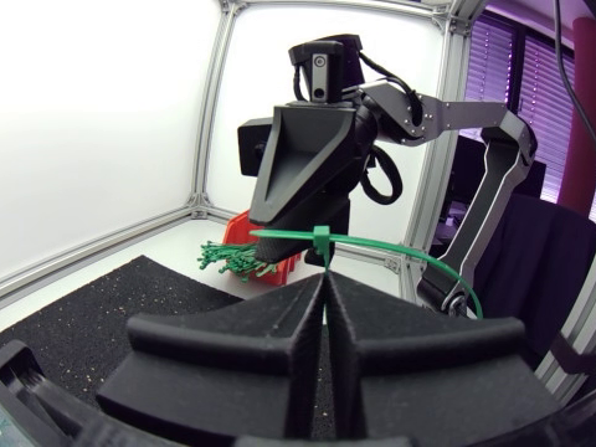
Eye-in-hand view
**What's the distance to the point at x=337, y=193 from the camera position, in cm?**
Around 18.2 centimetres

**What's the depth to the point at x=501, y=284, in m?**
Around 0.768 metres

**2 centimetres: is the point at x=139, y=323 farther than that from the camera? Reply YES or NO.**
YES

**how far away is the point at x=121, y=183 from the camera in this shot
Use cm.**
Around 62.2 centimetres

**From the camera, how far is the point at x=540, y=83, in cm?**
Around 168.6 centimetres

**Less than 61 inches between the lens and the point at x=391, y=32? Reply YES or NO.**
YES

